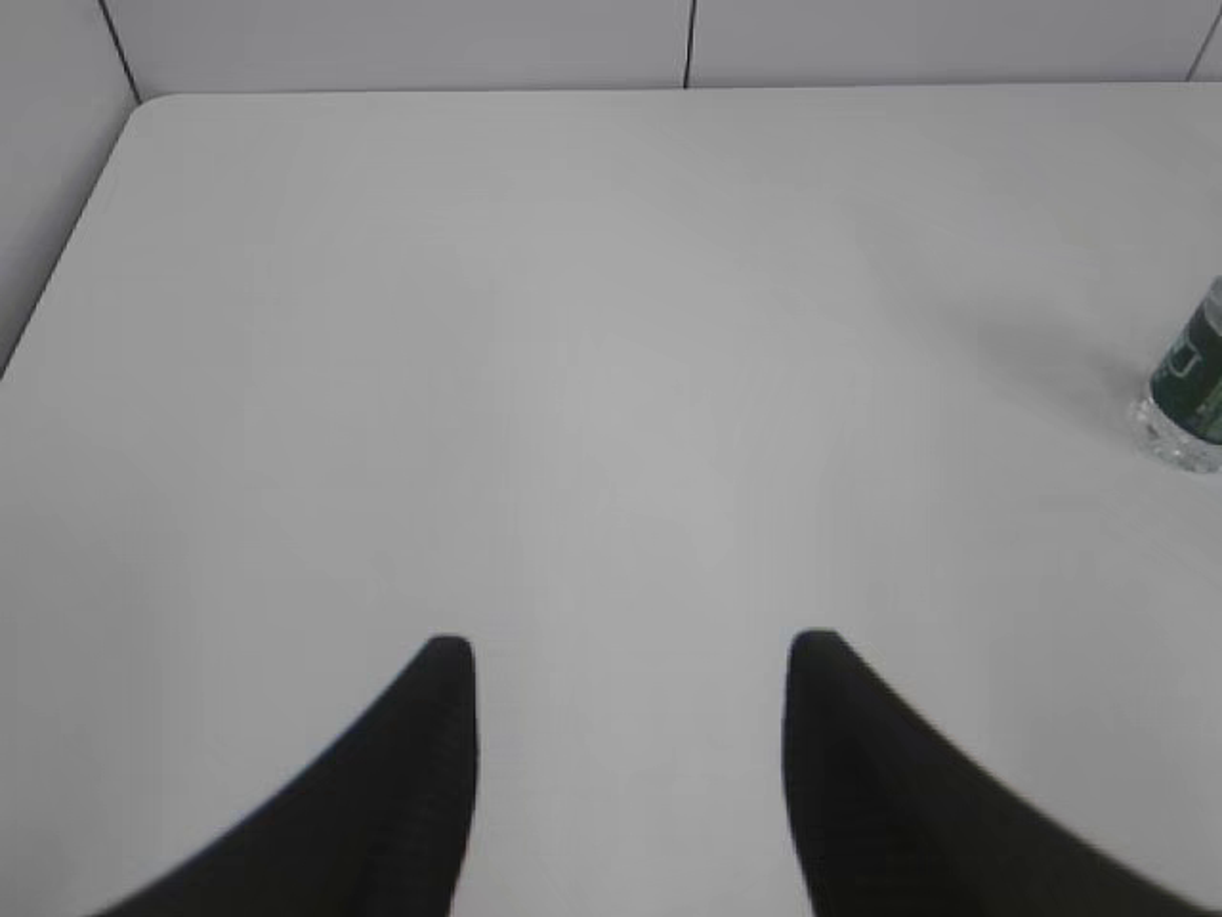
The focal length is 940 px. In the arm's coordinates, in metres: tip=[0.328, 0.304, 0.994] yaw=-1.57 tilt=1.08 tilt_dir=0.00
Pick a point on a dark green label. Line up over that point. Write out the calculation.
Dark green label: pixel (1186, 386)
Where the gripper would land: below the image
Gap right in the image ≈ 0.265 m
Gap up in the image ≈ 0.254 m
Image right, in the arm's axes = (cos(yaw), sin(yaw)) = (cos(-1.57), sin(-1.57)) = (0.001, -1.000)
Image up, in the arm's axes = (-sin(yaw), cos(yaw)) = (1.000, 0.001)
Move = gap right × image right + gap up × image up = 0.265 × (0.001, -1.000) + 0.254 × (1.000, 0.001) = (0.254, -0.265) m
Target = tip + move = (0.328, 0.304) + (0.254, -0.265) = (0.582, 0.039) m
Distance to move = √(0.254² + (-0.265)²) = 0.367 m
Lined up before the move (within 0.02 m)? 0.367 ≥ 0.02, so no
